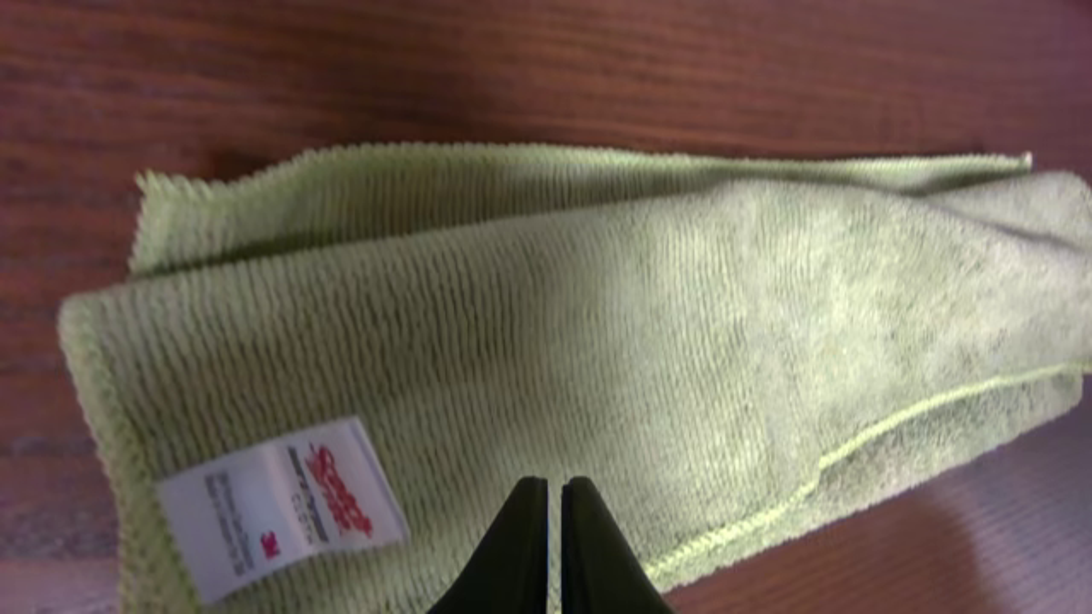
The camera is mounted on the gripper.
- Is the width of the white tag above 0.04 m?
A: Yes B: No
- B: No
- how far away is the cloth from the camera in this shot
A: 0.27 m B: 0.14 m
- B: 0.14 m
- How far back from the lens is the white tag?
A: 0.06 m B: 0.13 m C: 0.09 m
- C: 0.09 m
